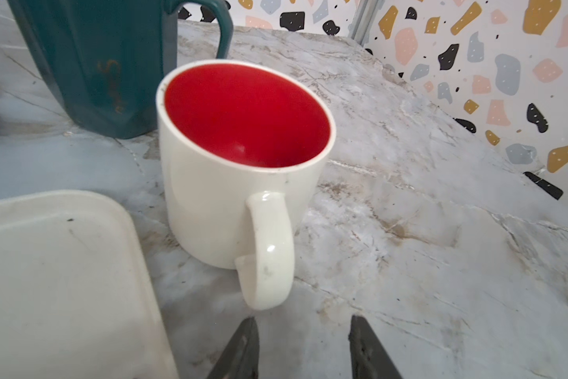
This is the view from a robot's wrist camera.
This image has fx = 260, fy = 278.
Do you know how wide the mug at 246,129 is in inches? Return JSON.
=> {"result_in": 2.7}
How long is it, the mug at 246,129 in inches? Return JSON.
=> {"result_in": 4.3}
